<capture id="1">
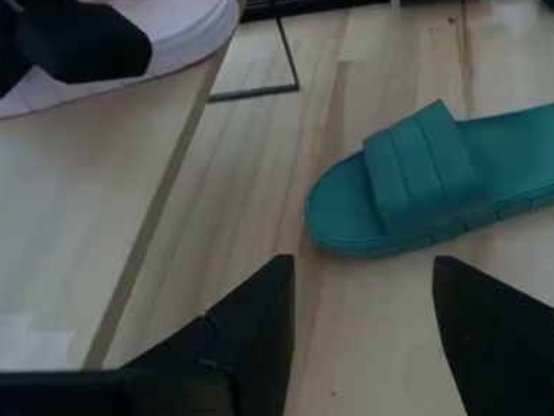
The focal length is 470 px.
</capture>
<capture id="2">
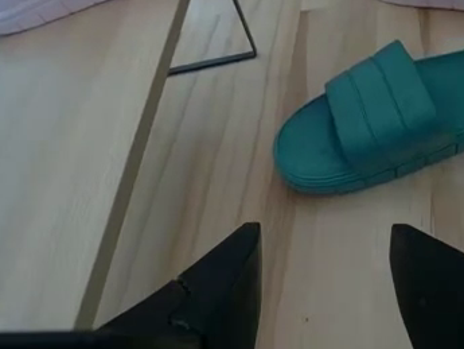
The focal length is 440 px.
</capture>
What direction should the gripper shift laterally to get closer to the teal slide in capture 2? right
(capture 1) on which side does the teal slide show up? right
